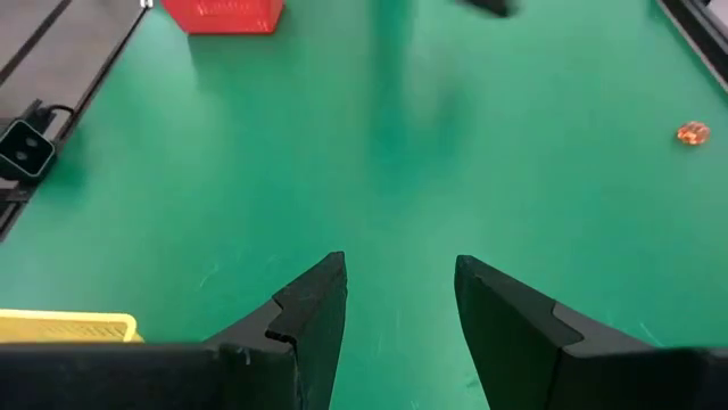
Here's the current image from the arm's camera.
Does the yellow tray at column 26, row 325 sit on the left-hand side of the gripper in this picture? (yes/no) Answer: yes
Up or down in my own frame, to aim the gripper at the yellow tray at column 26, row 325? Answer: down
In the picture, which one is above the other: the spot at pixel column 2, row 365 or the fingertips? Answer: the fingertips
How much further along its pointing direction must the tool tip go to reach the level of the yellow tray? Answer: about 9.5 cm
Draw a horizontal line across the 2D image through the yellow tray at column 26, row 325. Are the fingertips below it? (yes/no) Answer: no
